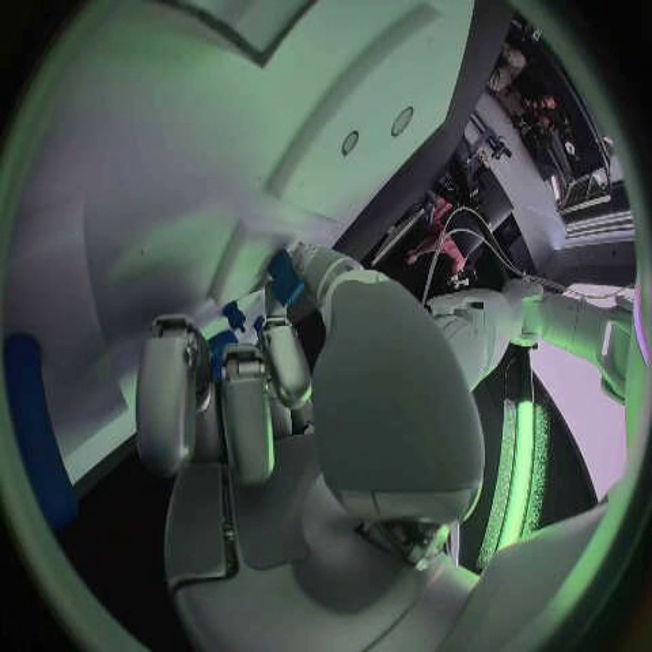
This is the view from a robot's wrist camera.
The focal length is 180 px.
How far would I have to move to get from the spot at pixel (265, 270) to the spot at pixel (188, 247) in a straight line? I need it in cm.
6.9 cm
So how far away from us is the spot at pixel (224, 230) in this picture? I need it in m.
0.075 m
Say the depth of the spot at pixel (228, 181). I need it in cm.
5.8 cm
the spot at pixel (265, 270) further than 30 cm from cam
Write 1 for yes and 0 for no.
0
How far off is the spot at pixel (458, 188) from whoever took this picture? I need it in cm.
39.3 cm
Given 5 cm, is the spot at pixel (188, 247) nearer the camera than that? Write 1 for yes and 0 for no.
0
